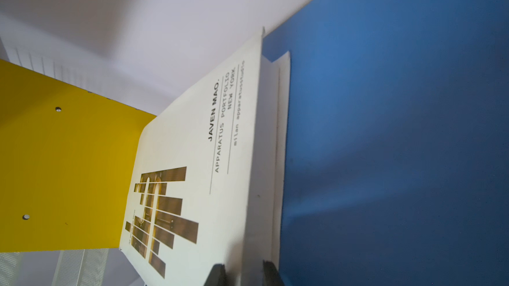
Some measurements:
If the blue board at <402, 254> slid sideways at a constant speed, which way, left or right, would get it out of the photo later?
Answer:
left
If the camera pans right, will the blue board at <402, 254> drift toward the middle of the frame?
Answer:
yes
